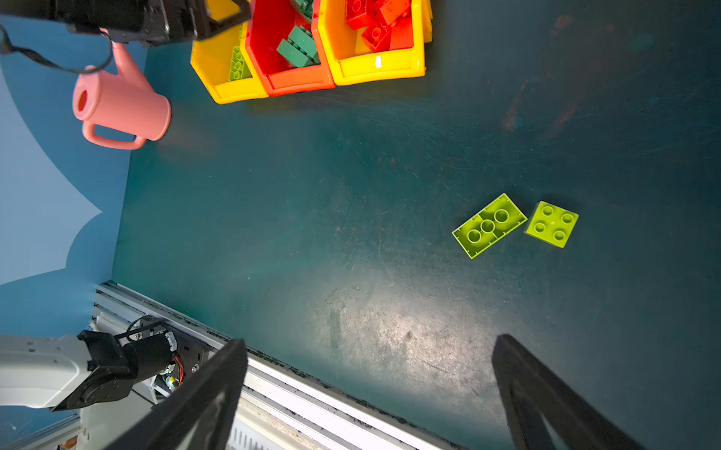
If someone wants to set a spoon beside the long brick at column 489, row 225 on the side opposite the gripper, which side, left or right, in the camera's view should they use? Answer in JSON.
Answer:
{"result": "right"}
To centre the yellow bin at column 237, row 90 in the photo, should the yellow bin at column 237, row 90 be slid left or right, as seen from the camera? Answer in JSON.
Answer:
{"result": "right"}
